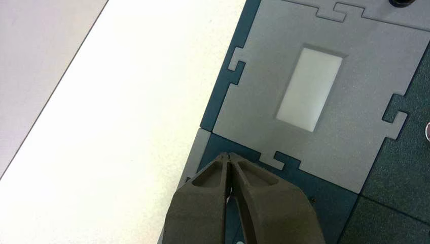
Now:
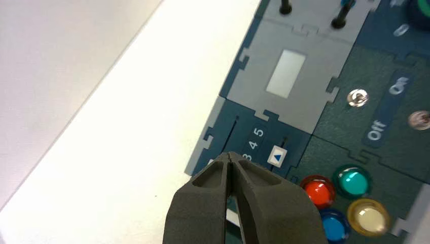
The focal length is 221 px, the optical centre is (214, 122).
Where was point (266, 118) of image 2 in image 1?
[280, 165]
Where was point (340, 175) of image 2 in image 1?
out of view
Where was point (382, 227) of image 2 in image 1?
out of view
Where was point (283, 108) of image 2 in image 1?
[307, 148]
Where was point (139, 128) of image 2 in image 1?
[102, 156]
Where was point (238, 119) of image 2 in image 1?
hidden
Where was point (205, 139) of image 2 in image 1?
hidden
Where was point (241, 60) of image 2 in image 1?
[231, 68]
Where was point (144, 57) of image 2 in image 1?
[101, 59]
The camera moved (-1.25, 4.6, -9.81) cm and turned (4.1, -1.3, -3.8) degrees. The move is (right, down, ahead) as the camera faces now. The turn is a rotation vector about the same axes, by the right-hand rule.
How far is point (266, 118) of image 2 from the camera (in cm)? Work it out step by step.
Match in image 1: (280, 165)
Lens distortion: small
Without the rotation = (280, 165) rotated by (-4.1, 1.3, 3.8) degrees = (283, 187)
Shift in y = 187 - 118 = 69 px
Pixels from centre = 187 - 122 = 65 px
Depth = (focal length × move down - pixels from centre × move ahead) / shift = (221 × 4.6 - 65 × (-9.81)) / 69 = (1016.6 - (-637.65)) / 69 = 1654.25 / 69 = 24.0 cm
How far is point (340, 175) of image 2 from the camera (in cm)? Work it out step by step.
Match in image 1: out of view, so can't triangulate
Depth by eye ≈ 20.7 cm
